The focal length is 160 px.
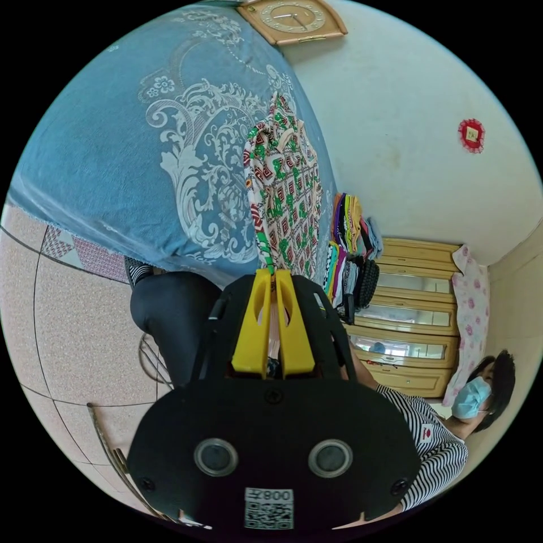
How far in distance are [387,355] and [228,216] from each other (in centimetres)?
255.8

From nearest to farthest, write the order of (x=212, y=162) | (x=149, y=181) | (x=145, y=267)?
1. (x=149, y=181)
2. (x=212, y=162)
3. (x=145, y=267)

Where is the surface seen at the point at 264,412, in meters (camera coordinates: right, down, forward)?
(-0.003, 0.046, 0.042)

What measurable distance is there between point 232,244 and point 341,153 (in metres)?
1.446

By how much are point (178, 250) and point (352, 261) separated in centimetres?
178.8

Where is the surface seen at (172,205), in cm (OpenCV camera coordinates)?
(-16.1, -11.2, 20.9)

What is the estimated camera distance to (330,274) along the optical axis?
123.1cm

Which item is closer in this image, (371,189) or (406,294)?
(371,189)

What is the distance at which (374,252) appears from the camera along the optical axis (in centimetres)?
184.4

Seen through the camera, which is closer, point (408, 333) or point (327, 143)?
point (327, 143)

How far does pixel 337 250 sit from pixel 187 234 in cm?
124.1

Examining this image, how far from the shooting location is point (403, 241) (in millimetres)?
1991

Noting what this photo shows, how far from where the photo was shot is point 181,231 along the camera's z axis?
24.0cm

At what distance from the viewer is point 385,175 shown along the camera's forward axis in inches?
44.93

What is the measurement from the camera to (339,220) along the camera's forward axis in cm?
132.3

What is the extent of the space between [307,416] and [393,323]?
2.558m

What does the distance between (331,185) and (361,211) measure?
0.452 metres

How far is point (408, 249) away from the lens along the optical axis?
75.64 inches

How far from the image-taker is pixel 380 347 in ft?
5.999

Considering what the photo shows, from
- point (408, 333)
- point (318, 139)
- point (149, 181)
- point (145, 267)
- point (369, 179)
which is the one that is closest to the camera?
point (149, 181)

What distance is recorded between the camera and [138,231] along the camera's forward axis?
19.2cm

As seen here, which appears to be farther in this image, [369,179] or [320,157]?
[369,179]

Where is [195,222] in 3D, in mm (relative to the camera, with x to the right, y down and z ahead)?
(-137, -94, 253)
